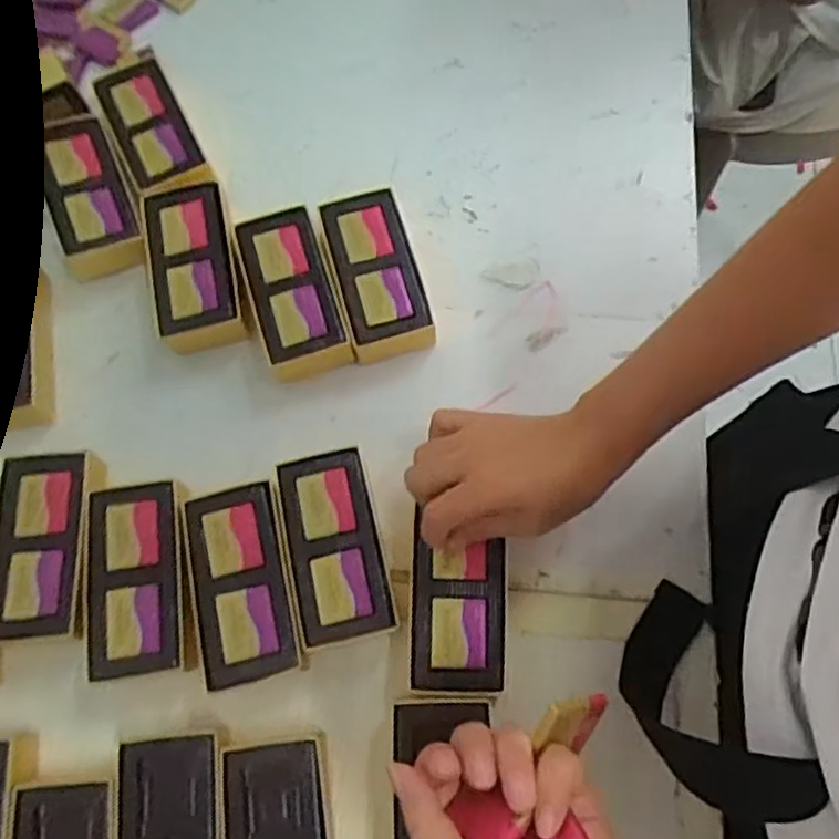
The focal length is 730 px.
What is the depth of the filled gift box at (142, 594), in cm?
44.6
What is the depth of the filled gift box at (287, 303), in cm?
50.9
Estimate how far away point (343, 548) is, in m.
0.434
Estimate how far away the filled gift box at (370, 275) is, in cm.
51.0
